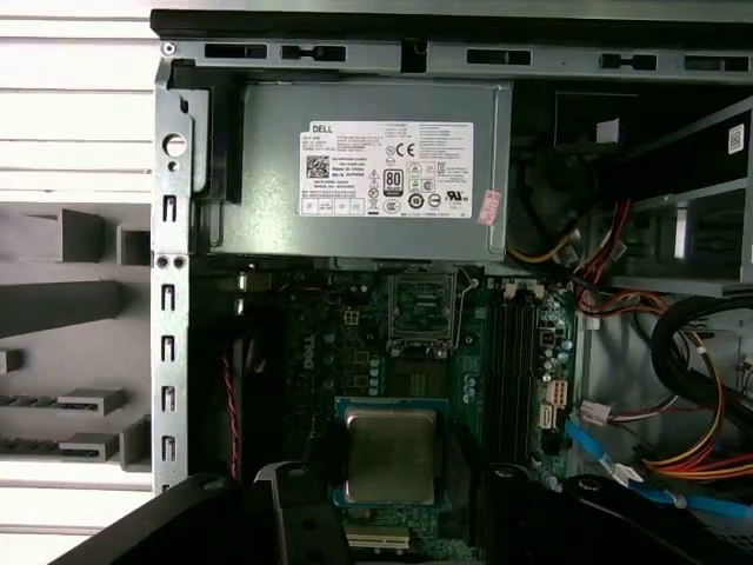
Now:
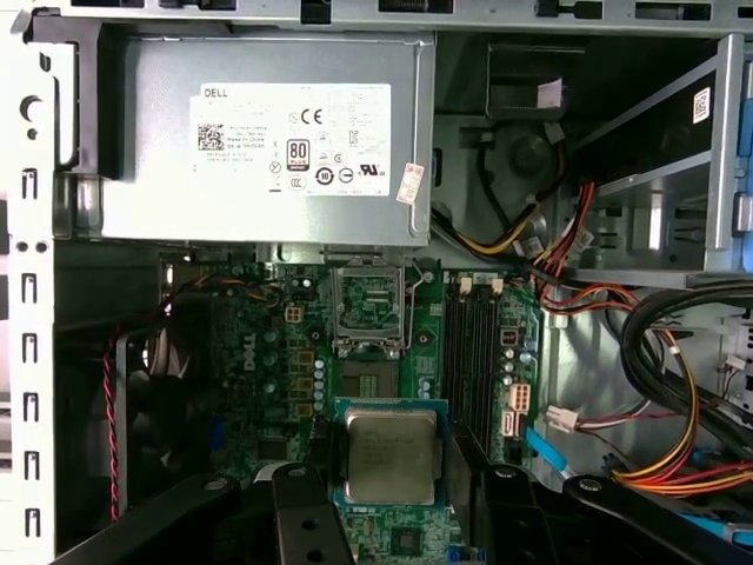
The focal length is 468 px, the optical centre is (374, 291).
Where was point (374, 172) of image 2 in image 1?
[459, 198]
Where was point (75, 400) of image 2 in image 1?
[199, 394]
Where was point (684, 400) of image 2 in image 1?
[709, 396]
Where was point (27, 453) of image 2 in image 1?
[164, 438]
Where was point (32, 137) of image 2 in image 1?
[172, 168]
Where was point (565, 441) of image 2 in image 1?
[597, 434]
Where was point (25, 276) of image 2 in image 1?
[164, 287]
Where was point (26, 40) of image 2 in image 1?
[169, 87]
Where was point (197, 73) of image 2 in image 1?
[306, 112]
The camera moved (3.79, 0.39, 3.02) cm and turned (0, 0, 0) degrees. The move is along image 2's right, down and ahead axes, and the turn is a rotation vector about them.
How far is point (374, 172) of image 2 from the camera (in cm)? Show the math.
In image 1: (459, 198)
Lens distortion: small
Corrected for the turn = (459, 198) rotated by (0, 0, 0) degrees = (459, 198)
Shift in x = 459 - 374 = 85 px
Pixels from centre = 459 - 374 = 85 px
Depth = (focal length * move right - pixels from centre * move ahead) / shift = (468 * 3.79 - 85 * 3.02) / 85 = (1773.72 - 256.7) / 85 = 1517.02 / 85 = 17.8 cm
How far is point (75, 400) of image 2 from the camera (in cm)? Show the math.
In image 1: (199, 394)
Lens distortion: small
Corrected for the turn = (199, 394) rotated by (0, 0, 0) degrees = (199, 394)
Shift in x = 199 - 75 = 124 px
Pixels from centre = 199 - 374 = -175 px
Depth = (focal length * move right - pixels from centre * move ahead) / shift = (468 * 3.79 - (-175) * 3.02) / 124 = (1773.72 - (-528.5)) / 124 = 2302.22 / 124 = 18.6 cm
